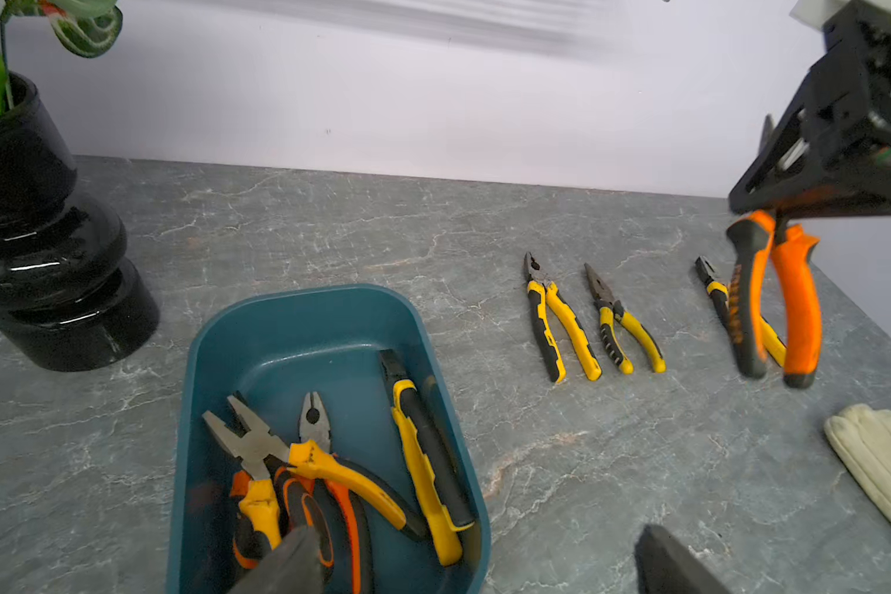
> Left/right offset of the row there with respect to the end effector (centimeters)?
right by 10.3 cm
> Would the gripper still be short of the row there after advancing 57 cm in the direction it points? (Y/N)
N
